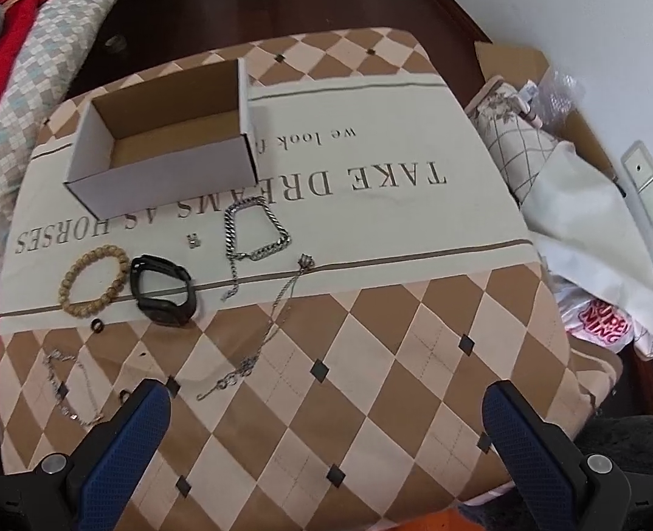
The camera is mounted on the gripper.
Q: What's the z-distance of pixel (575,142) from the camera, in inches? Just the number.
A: 30.0
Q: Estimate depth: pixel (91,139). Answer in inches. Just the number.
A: 12.9
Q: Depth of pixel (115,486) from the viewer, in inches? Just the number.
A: 2.7
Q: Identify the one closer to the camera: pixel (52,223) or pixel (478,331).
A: pixel (478,331)
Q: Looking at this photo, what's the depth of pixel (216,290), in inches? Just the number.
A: 12.2
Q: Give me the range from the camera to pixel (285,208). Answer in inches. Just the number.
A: 13.5
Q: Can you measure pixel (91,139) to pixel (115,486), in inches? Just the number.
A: 14.9
